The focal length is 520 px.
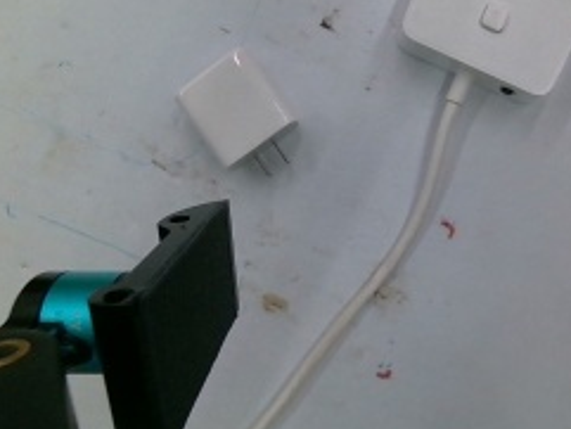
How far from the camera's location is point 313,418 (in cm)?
31.1

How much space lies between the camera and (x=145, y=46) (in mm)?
312

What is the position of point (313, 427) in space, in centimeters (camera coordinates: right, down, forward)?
(1.8, 13.0, 31.1)

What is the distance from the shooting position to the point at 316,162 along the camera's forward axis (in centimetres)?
29.9

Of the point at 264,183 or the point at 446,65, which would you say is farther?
the point at 264,183

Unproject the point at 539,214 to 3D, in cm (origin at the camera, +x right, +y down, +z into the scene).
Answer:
(14.7, 0.0, 28.0)

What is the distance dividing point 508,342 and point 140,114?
253 millimetres

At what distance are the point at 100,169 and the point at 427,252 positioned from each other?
0.646 feet

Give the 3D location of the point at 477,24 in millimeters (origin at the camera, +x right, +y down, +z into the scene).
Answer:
(97, -97, 252)

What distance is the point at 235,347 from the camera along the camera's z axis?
316mm

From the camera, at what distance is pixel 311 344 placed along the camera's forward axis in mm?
308

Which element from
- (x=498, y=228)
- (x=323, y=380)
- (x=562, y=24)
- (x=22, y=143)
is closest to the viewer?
(x=562, y=24)

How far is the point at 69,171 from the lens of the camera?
0.325m

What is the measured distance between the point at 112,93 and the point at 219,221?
23.7cm

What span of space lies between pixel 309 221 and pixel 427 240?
0.070m

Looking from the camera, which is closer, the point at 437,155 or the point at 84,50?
the point at 437,155

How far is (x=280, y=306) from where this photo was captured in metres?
0.309

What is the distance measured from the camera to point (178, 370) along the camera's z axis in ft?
0.278

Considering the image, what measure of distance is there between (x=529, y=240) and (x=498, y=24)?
12.1cm

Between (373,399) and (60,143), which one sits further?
(60,143)

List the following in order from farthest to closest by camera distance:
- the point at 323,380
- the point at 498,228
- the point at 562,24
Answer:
the point at 323,380
the point at 498,228
the point at 562,24

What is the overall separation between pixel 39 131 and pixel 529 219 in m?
0.290

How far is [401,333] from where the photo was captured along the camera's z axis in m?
0.298
